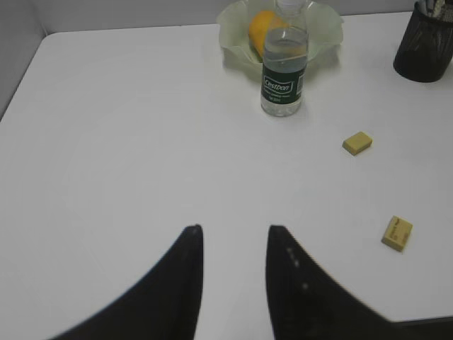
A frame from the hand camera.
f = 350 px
Taking its longest dimension, the yellow eraser located at x=397, y=234 measures about 3 centimeters.
